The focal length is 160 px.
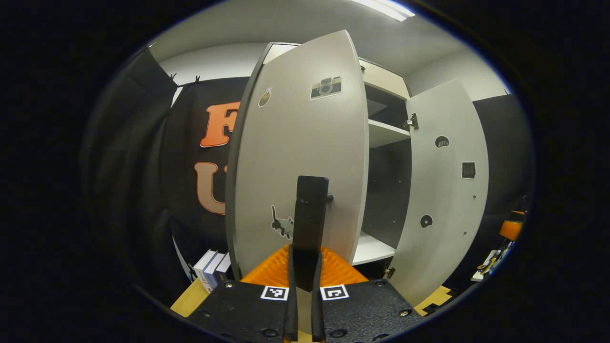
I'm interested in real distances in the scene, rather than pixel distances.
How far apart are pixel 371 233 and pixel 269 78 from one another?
2.348 feet

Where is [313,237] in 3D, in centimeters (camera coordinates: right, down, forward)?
(0.9, 5.7, 11.0)

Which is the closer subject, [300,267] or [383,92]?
[300,267]

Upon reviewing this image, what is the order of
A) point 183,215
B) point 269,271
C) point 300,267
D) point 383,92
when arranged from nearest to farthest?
point 269,271, point 300,267, point 383,92, point 183,215

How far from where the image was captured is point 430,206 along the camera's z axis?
0.999 ft

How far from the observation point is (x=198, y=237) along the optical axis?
0.716 meters

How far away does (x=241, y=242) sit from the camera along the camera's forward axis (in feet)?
0.885

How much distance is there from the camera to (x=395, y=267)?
352 millimetres

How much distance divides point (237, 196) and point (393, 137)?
505mm

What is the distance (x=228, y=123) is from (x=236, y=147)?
62.4cm

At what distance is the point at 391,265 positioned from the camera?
14.91 inches

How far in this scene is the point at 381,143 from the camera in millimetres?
540

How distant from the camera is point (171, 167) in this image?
2.221 ft

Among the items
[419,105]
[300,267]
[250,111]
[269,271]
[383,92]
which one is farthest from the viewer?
[383,92]

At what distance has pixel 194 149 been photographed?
72.2cm

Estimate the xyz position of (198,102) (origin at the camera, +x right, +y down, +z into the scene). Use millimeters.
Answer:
(-689, -531, 725)

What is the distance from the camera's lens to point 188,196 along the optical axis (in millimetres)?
708

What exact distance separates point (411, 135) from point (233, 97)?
971 mm

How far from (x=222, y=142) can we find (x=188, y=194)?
0.409m

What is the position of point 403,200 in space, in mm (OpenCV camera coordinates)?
(333, 100, 418)

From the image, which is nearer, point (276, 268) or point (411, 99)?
point (276, 268)

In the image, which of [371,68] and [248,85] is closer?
[248,85]

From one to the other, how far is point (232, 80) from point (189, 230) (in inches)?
45.59
